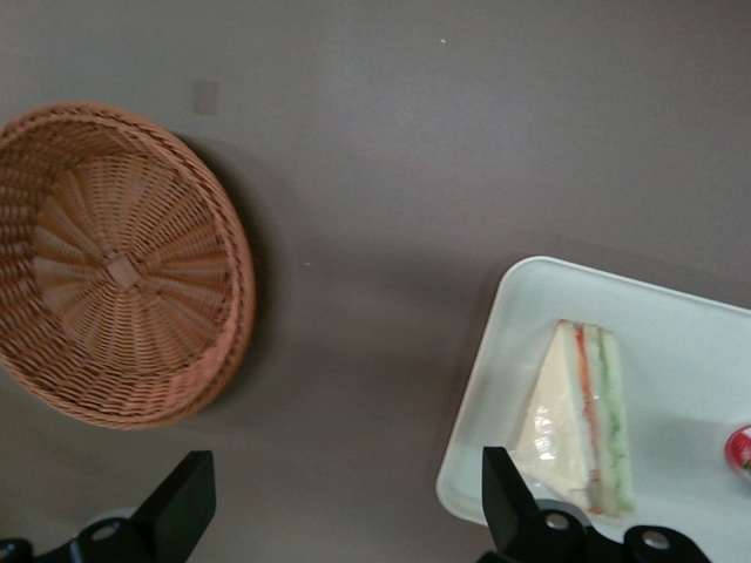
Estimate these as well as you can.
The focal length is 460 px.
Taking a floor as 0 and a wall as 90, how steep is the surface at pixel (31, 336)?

About 60°

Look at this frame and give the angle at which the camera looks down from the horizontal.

About 76°

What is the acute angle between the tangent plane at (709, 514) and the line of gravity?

About 89°

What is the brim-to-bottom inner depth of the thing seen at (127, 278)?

About 0.048 metres

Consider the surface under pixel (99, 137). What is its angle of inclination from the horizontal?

About 61°

